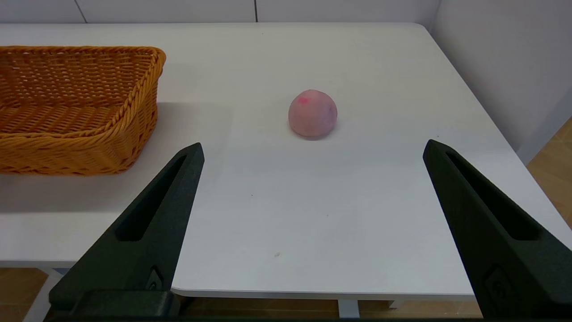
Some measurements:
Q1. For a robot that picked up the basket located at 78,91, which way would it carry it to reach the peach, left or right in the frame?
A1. right

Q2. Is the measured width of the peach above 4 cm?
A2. yes

